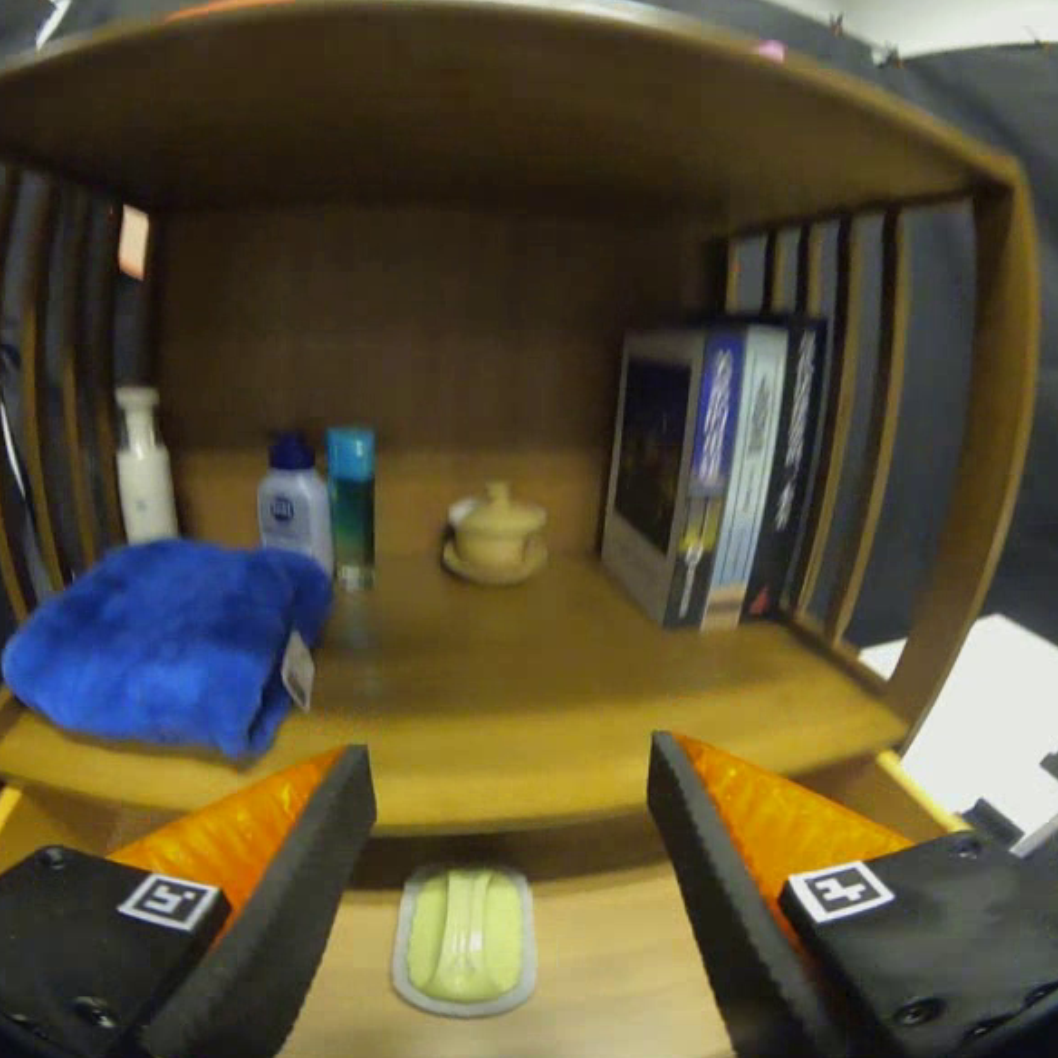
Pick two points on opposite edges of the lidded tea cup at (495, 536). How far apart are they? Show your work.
Actual size ≈ 8.4 cm
Endpoints: (444, 536), (544, 536)
Size in the image = 544 - 444 = 100 px
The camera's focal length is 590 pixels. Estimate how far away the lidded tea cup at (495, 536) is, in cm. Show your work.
Depth = focal length × actual size / size in the image = 590 × 8.4 / 100 = 49.6 cm
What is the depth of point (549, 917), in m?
0.263
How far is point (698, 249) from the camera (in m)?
0.516
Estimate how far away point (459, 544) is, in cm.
50.3
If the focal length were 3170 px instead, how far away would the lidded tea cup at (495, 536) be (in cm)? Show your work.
Depth = focal length × actual size / size in the image = 3170 × 8.4 / 100 = 266.3 cm
